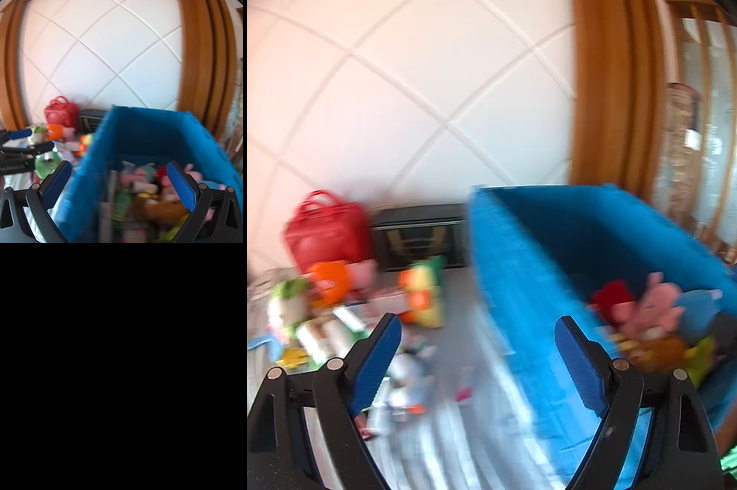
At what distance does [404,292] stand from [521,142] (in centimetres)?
62.3

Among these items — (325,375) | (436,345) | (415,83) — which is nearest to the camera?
(325,375)

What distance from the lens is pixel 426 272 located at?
552mm

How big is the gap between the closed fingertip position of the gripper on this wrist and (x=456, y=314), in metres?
0.47

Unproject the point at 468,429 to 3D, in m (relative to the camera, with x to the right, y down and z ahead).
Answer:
(-0.035, 0.337, 0.323)

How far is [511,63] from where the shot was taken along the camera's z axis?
59.7 centimetres

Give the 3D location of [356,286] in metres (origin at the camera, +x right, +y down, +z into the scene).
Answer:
(-0.345, 0.105, 0.514)

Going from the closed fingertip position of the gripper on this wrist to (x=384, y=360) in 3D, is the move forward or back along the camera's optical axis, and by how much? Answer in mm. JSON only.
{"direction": "back", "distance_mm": 47}

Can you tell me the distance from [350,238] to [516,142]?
61.9 centimetres

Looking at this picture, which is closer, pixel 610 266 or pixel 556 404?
pixel 556 404

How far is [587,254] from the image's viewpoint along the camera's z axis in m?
0.69

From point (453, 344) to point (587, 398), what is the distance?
1.553 feet

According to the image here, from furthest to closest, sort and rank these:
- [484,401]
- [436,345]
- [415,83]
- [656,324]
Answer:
1. [415,83]
2. [436,345]
3. [484,401]
4. [656,324]

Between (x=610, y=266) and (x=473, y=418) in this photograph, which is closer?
(x=473, y=418)

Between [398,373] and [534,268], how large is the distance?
332mm

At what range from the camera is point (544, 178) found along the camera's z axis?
86.3 cm

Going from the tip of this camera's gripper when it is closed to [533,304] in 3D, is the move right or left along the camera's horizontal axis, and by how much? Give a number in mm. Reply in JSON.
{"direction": "right", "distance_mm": 59}

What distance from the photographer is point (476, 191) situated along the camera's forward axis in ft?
1.54

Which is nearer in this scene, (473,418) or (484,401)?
(473,418)

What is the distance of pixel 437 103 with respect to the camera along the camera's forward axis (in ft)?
2.00

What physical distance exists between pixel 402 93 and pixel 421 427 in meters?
0.85

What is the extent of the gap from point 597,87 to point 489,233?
26.95 inches

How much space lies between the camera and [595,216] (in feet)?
2.09

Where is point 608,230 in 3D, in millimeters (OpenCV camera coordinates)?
(333, -44, 603)

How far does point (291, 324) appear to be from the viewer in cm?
34.0

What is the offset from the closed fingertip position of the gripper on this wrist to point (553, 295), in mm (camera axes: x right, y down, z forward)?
(72, 10, 96)

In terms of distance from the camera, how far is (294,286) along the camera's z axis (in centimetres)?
37.3
